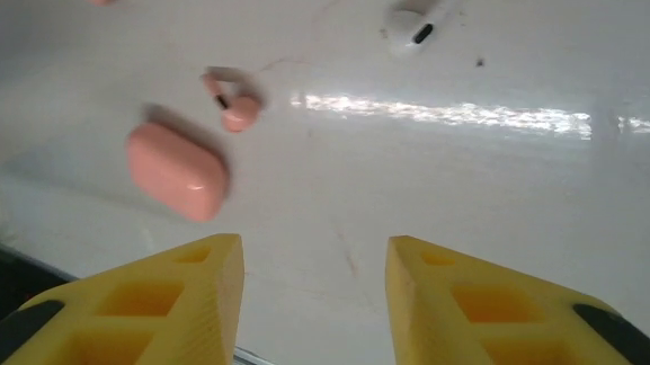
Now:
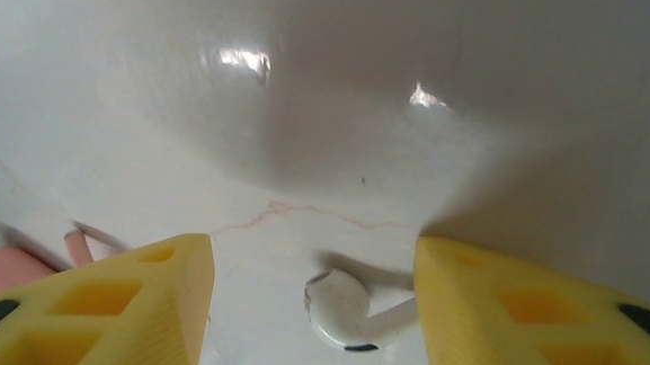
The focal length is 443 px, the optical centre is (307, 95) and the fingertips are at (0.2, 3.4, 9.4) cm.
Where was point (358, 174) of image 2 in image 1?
out of view
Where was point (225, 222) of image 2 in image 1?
[322, 4]
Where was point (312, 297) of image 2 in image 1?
[387, 29]
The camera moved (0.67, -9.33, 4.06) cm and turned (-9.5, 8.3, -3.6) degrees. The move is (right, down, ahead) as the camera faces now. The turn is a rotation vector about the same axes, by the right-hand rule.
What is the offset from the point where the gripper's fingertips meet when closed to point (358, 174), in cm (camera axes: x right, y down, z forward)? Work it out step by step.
In image 1: out of view, so can't triangulate
Estimated depth ≈ 8.6 cm
Right of the camera = (x − centre x) × depth / focal length = (358 − 307) × 8.6 / 443 = 1.0 cm
Down from the camera = (y − centre y) × depth / focal length = (174 − 95) × 8.6 / 443 = 1.5 cm
From the fingertips = (right, down, depth) − fingertips = (1.0, 1.5, 8.6) − (0.2, 3.4, 9.4) = (0.8, -1.9, -0.8) cm
Is that point where the fingertips would close? no
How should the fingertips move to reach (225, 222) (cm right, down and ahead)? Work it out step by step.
In image 1: (322, 4)
Lens distortion: small
With the camera's turn undone = (322, 4) rotated by (9.5, -8.3, 3.6) degrees = (265, -78)
Parallax in y = -78 − 222 = -300 px
Pixels from centre = -78 − 95 = -173 px
Depth = (focal length × move down − pixels from centre × move ahead) / parallax = (443 × (-9.33) − (-173) × 4.06) / (-300) = (-4133.19 − (-702.38)) / (-300) = -3430.81 / (-300) = 11.4 cm
Right of the camera = (x − centre x) × depth / focal length = (225 − 307) × 11.4 / 443 = -2.1 cm
Down from the camera = (y − centre y) × depth / focal length = (222 − 95) × 11.4 / 443 = 3.3 cm
From the fingertips = (right, down, depth) − fingertips = (-2.1, 3.3, 11.4) − (0.2, 3.4, 9.4) = (-2.3, -0.1, 2.0) cm
Is that point where the fingertips would close? no
